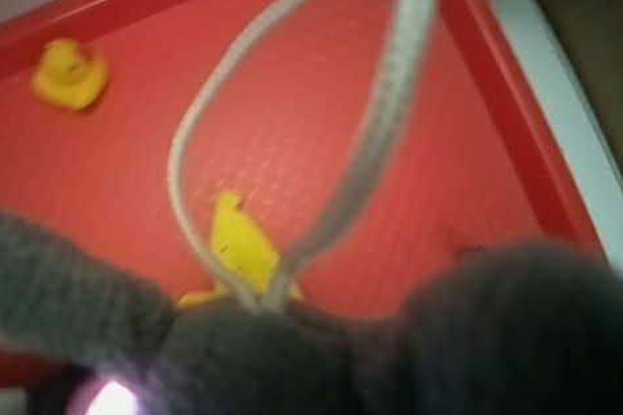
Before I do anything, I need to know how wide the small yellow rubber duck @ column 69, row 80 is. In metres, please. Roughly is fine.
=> The width across the small yellow rubber duck @ column 69, row 80 works out to 0.03 m.
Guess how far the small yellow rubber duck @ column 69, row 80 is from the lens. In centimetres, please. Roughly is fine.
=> The small yellow rubber duck @ column 69, row 80 appears at a camera distance of 20 cm.
